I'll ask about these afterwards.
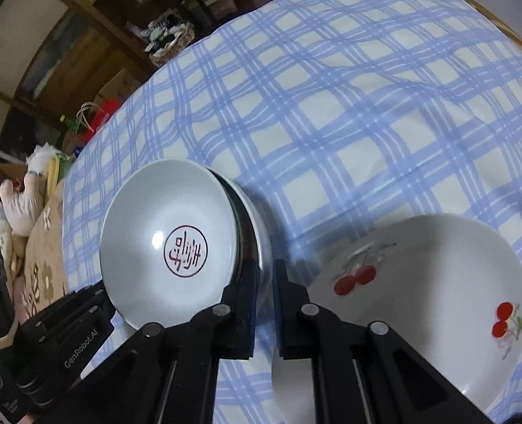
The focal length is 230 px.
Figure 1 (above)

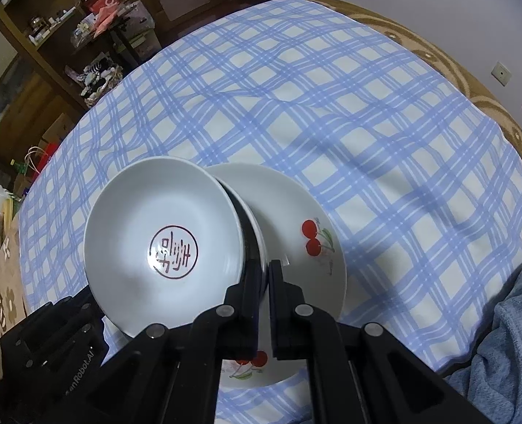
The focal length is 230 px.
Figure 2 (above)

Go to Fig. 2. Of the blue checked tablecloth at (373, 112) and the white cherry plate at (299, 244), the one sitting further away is the blue checked tablecloth.
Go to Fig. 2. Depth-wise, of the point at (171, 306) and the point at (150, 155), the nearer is the point at (171, 306).
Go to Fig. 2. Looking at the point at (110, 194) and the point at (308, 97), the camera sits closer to the point at (110, 194).
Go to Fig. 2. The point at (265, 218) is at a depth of 18.1 centimetres.
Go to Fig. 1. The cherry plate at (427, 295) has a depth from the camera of 11.0 centimetres.
